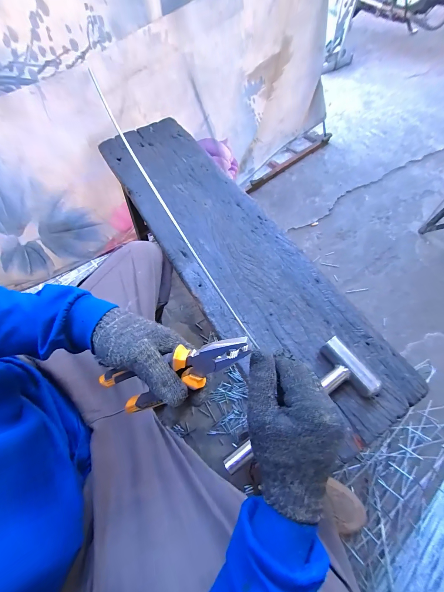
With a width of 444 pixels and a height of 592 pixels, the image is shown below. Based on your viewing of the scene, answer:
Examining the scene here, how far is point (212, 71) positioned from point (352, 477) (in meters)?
1.34

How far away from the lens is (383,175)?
119.0cm

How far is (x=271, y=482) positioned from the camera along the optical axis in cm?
22.6

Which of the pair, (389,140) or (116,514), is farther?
(389,140)

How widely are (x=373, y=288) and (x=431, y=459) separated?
531mm

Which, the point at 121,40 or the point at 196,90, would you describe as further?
the point at 196,90

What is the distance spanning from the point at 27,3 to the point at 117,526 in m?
1.00

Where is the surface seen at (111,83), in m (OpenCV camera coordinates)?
(-0.334, -0.641, 0.744)

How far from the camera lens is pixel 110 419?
35.5 centimetres

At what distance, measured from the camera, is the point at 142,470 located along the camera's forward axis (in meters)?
0.33

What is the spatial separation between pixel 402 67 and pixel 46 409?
2482mm

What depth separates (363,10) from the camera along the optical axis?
165.3cm

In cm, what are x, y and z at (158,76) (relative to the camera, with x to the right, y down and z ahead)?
(-21.0, -72.7, 81.9)

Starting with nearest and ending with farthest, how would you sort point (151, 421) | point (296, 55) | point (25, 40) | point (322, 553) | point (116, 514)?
point (322, 553) < point (116, 514) < point (151, 421) < point (25, 40) < point (296, 55)

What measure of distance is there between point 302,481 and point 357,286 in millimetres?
856

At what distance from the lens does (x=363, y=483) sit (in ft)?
2.13

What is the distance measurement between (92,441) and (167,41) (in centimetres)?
107.8

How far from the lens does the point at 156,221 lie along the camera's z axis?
591mm

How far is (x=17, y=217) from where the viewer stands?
2.208 feet

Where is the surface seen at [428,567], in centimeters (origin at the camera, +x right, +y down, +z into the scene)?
(48.7, 64.0, 58.3)

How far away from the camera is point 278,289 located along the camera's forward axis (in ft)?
1.61

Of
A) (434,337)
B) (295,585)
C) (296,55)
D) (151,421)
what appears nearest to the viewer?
(295,585)

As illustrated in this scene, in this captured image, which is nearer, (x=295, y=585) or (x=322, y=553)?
(x=295, y=585)
